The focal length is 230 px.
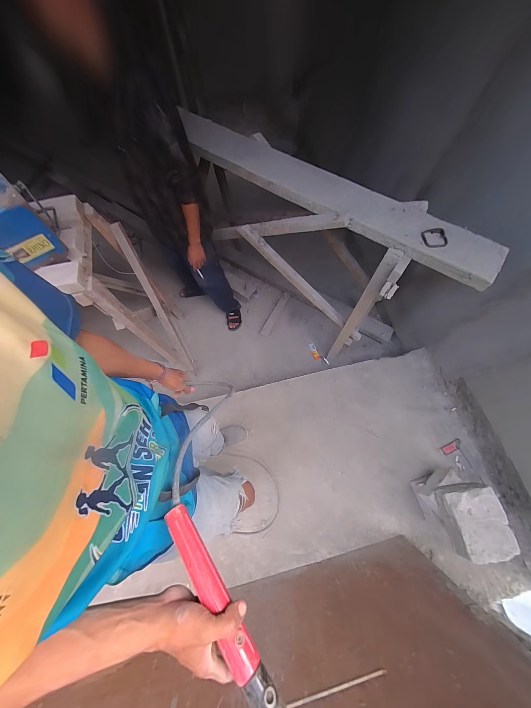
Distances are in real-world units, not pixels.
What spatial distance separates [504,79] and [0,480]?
185.9 centimetres

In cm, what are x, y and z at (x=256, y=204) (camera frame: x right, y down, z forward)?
(-5.2, -83.7, 130.9)

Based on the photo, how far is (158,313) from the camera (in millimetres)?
1346

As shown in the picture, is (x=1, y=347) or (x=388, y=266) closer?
(x=1, y=347)

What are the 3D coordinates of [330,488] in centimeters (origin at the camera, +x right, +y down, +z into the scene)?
(34.5, 71.0, 123.3)

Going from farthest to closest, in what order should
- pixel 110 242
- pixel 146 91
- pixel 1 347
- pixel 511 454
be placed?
1. pixel 511 454
2. pixel 110 242
3. pixel 146 91
4. pixel 1 347

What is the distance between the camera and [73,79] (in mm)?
873

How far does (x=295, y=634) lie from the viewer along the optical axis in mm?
806

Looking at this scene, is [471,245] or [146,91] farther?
[471,245]

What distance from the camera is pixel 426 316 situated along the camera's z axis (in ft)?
5.12

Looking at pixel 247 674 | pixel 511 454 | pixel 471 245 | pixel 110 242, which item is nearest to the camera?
pixel 247 674

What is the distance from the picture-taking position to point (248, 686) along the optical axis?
27.4 centimetres

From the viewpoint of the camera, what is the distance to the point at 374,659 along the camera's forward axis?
2.198ft

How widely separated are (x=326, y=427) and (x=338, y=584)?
2.194 ft

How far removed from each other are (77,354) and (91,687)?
1.27 meters

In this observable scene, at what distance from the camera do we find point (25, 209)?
0.62 metres

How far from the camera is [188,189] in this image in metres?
1.01

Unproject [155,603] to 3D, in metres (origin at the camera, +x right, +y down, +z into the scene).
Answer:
(-0.146, 0.329, 0.307)

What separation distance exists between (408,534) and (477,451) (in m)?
0.59

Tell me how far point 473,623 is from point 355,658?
14.72 inches

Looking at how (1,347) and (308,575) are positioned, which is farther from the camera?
(308,575)

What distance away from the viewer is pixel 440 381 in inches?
56.74

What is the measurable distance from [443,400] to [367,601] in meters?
1.10
